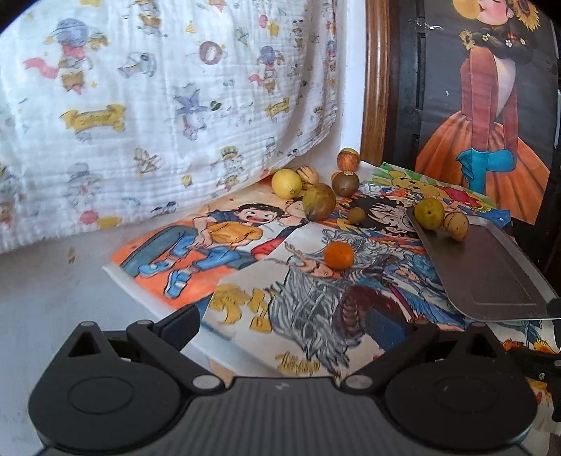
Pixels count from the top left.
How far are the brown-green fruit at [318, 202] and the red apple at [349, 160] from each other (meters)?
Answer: 0.365 m.
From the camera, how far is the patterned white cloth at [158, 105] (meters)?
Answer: 0.238 m.
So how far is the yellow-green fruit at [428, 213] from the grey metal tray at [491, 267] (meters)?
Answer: 0.133 m.
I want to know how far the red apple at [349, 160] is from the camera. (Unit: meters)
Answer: 0.670 m.
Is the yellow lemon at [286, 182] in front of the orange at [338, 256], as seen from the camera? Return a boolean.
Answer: False
